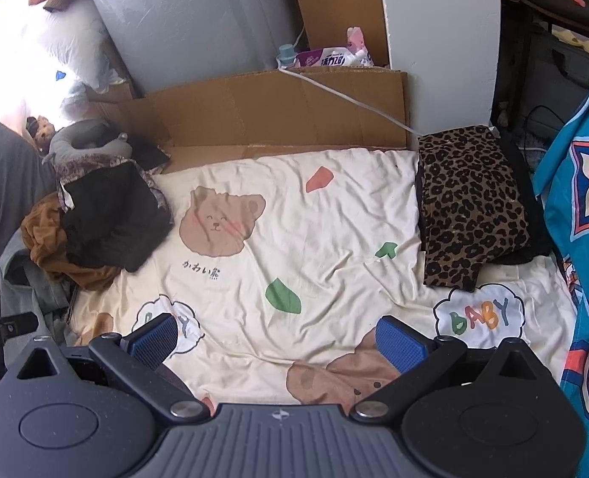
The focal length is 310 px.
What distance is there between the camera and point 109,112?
2.762ft

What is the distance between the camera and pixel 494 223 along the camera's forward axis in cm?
47.8

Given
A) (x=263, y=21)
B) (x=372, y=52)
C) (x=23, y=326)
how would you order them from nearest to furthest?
(x=23, y=326) → (x=263, y=21) → (x=372, y=52)

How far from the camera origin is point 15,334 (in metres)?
0.172

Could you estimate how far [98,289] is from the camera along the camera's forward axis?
0.636 metres

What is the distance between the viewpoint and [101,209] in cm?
69.0

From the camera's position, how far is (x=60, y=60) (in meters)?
0.642

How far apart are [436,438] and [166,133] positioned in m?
1.038

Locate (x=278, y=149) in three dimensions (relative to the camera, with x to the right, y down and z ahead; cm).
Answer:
(-4.0, -23.5, 81.3)

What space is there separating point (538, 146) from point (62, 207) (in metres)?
1.285

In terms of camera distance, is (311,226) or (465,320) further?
(311,226)

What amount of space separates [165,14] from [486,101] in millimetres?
777

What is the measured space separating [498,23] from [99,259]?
99.3cm

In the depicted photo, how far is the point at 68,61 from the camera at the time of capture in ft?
2.120

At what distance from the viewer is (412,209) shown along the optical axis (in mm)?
583

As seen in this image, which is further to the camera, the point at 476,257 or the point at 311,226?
the point at 311,226

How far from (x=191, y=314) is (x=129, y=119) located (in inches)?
27.26

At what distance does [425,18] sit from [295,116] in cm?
38.6

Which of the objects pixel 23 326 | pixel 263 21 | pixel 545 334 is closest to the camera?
pixel 23 326

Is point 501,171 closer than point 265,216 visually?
Yes

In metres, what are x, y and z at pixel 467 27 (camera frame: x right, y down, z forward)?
(0.328, -0.399, 0.434)

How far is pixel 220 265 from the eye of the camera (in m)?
0.619

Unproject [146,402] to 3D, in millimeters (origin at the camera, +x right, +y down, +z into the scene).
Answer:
(-33, 37, 59)
